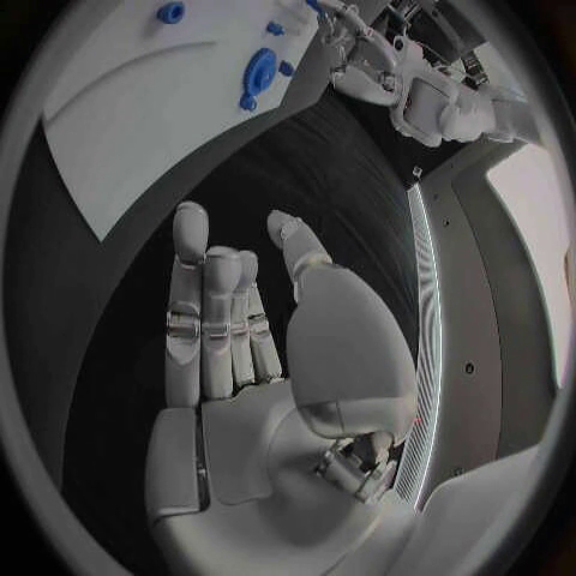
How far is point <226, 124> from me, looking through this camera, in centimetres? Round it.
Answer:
about 19 centimetres
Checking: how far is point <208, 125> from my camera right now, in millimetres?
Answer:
about 162 millimetres
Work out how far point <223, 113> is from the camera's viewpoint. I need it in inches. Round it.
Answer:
about 7 inches
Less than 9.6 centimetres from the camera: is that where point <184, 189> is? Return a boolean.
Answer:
false
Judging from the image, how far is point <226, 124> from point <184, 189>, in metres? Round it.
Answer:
about 0.11 metres
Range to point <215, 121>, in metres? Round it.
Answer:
about 0.17 metres
